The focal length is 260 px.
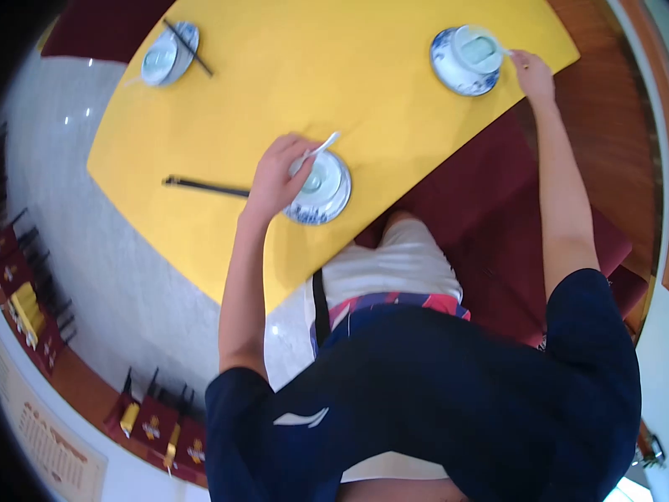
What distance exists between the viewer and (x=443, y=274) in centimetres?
59.2

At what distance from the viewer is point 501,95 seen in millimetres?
414

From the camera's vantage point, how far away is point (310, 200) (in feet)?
1.77

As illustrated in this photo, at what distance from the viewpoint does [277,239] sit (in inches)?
23.30

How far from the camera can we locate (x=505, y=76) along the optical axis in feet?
1.28

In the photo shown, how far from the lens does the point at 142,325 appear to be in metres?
1.62

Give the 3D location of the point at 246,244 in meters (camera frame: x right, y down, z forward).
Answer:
(-0.132, -0.010, 0.369)

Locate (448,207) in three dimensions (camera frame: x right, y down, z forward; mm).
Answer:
(397, -157, 835)

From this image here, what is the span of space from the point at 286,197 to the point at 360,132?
228 millimetres

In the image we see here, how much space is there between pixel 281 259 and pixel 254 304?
0.776ft

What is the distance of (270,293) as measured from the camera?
682mm

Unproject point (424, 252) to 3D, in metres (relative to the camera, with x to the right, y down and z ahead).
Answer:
(0.233, 0.002, 0.640)

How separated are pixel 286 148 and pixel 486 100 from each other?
1.468ft

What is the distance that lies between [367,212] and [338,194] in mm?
82

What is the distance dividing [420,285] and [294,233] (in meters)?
0.31

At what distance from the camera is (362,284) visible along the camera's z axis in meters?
0.56

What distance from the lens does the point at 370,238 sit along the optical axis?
32.98 inches

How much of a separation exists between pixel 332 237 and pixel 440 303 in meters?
0.28
